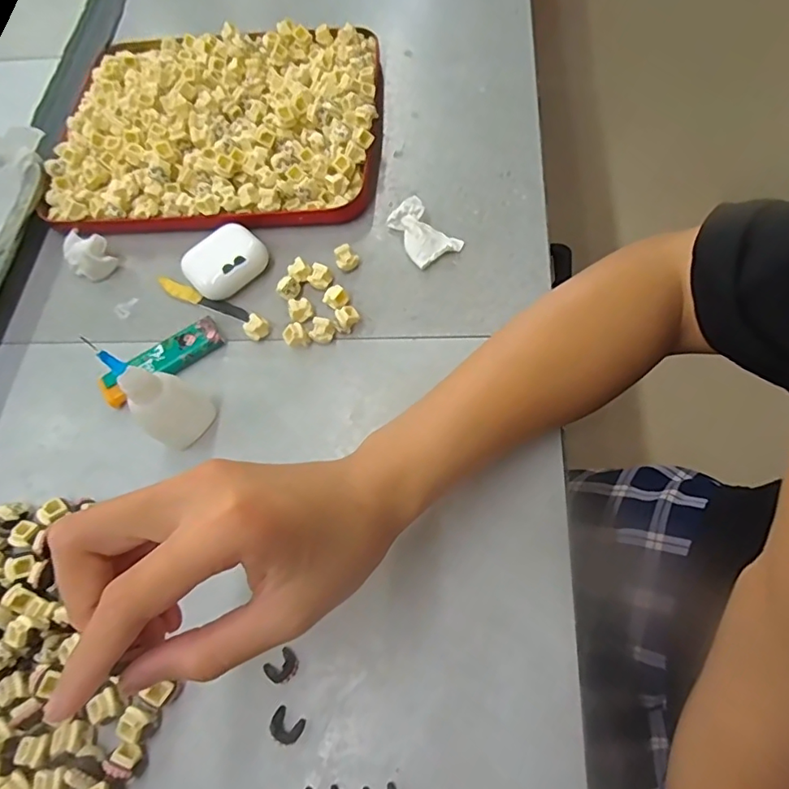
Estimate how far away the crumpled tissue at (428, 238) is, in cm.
36.3
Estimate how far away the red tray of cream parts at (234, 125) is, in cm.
41.0
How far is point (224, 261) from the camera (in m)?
0.350
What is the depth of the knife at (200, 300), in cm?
36.0
